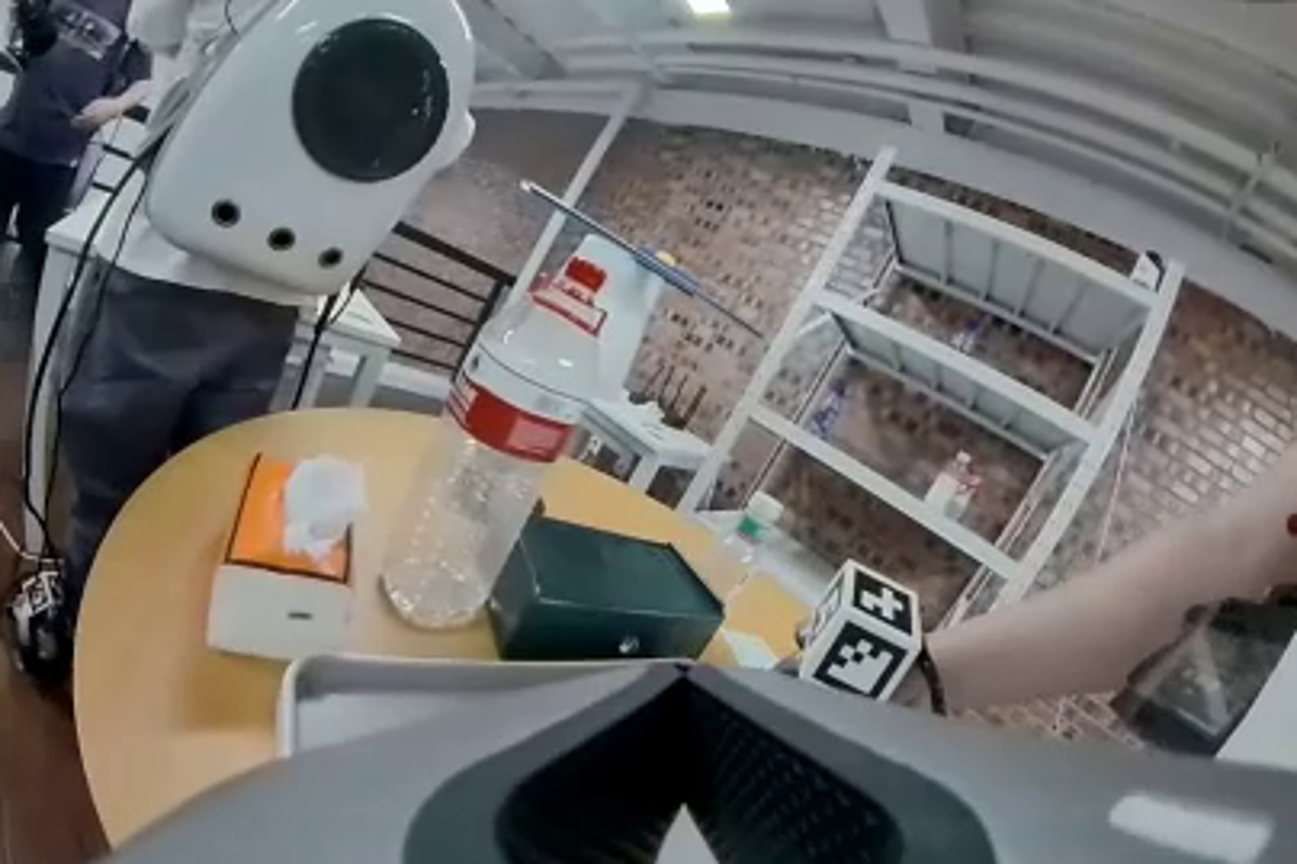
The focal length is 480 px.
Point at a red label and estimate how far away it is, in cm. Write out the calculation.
Position in the image: (479, 412)
Endpoints: (450, 400), (561, 450)
Size in pixels = sqrt((561 - 450)^2 + (450 - 400)^2) = 122 px
Real size ≈ 9.6 cm
Depth = focal length * real size / size in pixels = 480 * 9.6 / 122 = 37.8 cm
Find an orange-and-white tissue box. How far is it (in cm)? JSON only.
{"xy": [280, 605], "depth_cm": 24.8}
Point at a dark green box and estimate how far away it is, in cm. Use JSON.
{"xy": [579, 592], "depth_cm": 42.6}
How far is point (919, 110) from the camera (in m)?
1.87
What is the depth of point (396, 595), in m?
0.37
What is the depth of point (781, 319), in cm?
226.6
